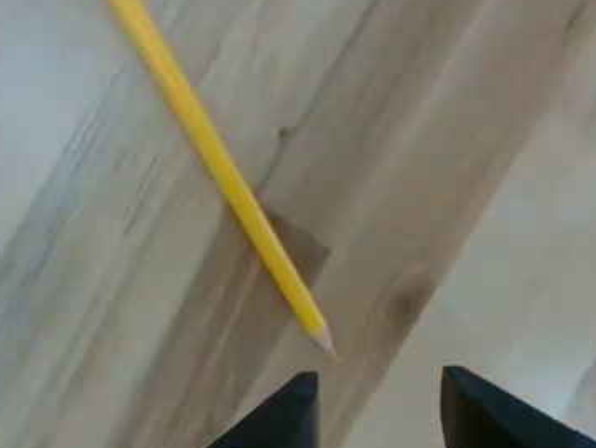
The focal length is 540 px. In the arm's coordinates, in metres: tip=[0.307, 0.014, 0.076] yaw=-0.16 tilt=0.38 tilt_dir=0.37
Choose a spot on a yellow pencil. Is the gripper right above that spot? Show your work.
Yellow pencil: pixel (220, 174)
Going straight down, the gripper lands at: (279, 317)
Offset right in the image ~ -0.019 m
Offset up in the image ~ 0.049 m
Image right, in the arm's axes = (cos(yaw), sin(yaw)) = (cos(-0.16), sin(-0.16)) = (0.987, -0.159)
Image up, in the arm's axes = (-sin(yaw), cos(yaw)) = (0.159, 0.987)
Move = offset right * image right + offset up * image up = -0.019 * (0.987, -0.159) + 0.049 * (0.159, 0.987) = (-0.011, 0.051) m
Target = tip + move = (0.307, 0.014) + (-0.011, 0.051) = (0.296, 0.065) m
Distance to move = sqrt((-0.011)**2 + 0.051**2) = 0.052 m
Lined up (within 0.02 m)? 0.052 >= 0.02, so no
